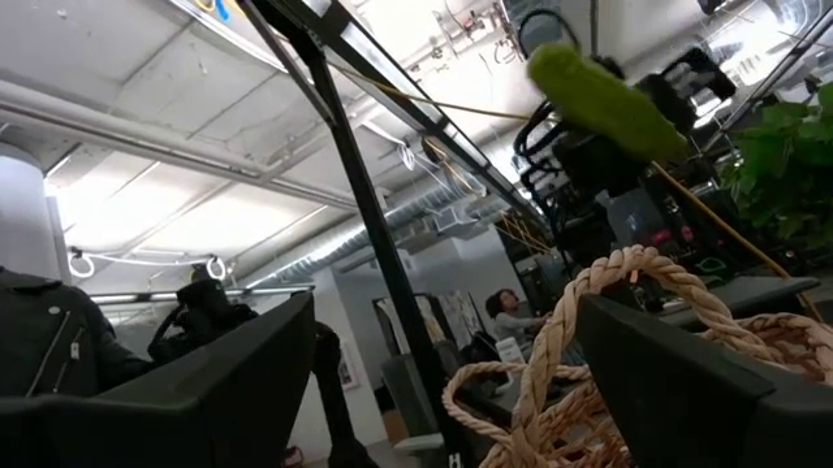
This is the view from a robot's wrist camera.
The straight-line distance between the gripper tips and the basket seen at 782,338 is 27.4cm.
